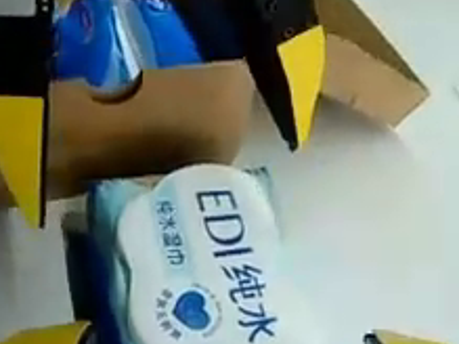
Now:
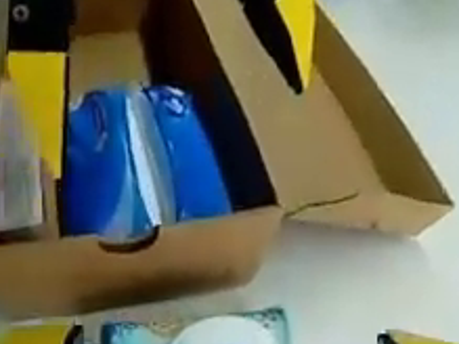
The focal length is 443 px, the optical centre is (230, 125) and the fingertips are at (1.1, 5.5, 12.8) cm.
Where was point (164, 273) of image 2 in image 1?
[149, 130]
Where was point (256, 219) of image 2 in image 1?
[233, 68]
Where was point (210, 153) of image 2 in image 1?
[190, 39]
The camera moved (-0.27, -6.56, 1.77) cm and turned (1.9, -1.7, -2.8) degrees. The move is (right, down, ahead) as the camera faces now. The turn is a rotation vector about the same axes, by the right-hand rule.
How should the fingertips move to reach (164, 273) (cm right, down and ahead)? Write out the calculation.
Same point in image 1: (149, 130)
Lens distortion: small
Corrected for the turn = (149, 130) rotated by (-1.9, 1.7, 2.8) degrees = (162, 141)
Disparity in y = 141 - 273 = -132 px
Pixels from centre = 141 - 125 = 16 px
Depth = (focal length * move down - pixels from centre * move ahead) / disparity = (443 * (-6.56) - 16 * 1.77) / (-132) = (-2906.08 - 28.32) / (-132) = -2934.4 / (-132) = 22.2 cm
Right of the camera ≈ -3.5 cm
Down from the camera ≈ 7.8 cm
Offset = (right, down, depth) - fingertips = (-3.5, 7.8, 22.2) - (1.1, 5.5, 12.8) = (-4.6, 2.3, 9.4) cm
Would closing now pinch that exact spot? no
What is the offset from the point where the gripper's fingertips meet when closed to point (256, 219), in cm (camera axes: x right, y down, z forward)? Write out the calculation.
Same point in image 1: (233, 68)
Lens distortion: small
Corrected for the turn = (233, 68) rotated by (-1.9, 1.7, 2.8) degrees = (249, 83)
Disparity in y = 83 - 219 = -136 px
Pixels from centre = 83 - 125 = -42 px
Depth = (focal length * move down - pixels from centre * move ahead) / disparity = (443 * (-6.56) - (-42) * 1.77) / (-136) = (-2906.08 - (-74.34)) / (-136) = -2831.74 / (-136) = 20.8 cm
Right of the camera = (x - centre x) * depth / focal length = (256 - 230) * 20.8 / 443 = 1.2 cm
Down from the camera = (y - centre y) * depth / focal length = (219 - 125) * 20.8 / 443 = 4.4 cm
Offset = (right, down, depth) - fingertips = (1.2, 4.4, 20.8) - (1.1, 5.5, 12.8) = (0.1, -1.1, 8.0) cm
Would closing now pinch that exact spot? no
